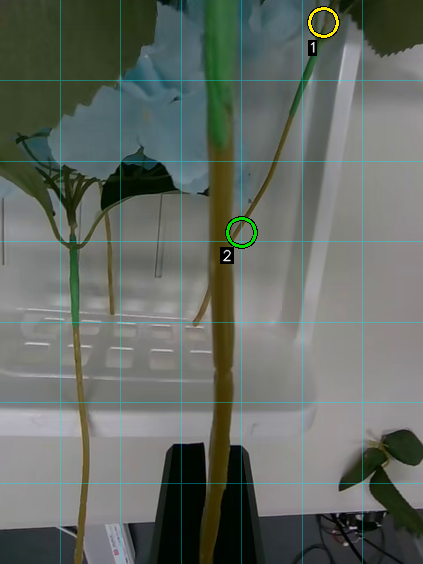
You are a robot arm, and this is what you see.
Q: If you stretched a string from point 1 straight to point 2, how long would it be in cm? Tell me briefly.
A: I get 14.2 centimetres.
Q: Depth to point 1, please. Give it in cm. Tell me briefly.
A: It's about 20.9 centimetres away.
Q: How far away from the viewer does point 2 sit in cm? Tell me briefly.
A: 26.9 centimetres or so.
